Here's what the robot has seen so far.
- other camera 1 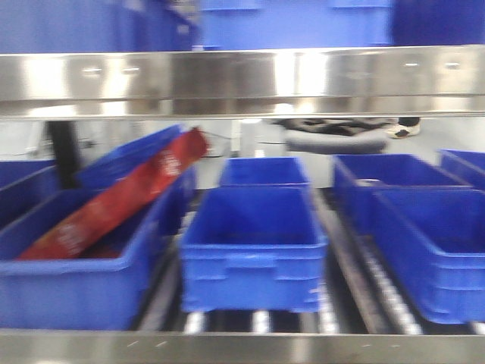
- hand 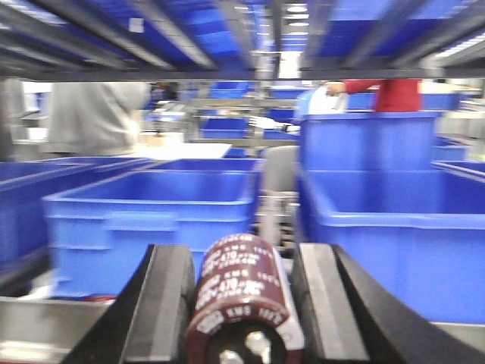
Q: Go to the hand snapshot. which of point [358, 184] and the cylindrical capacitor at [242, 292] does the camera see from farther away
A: Point [358, 184].
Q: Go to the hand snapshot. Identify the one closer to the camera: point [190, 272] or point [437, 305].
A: Point [190, 272].
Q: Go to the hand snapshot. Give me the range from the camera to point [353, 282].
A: 9.6 cm.
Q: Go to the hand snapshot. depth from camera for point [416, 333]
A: 7.5 cm.
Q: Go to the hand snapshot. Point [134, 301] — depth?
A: 9.1 cm.
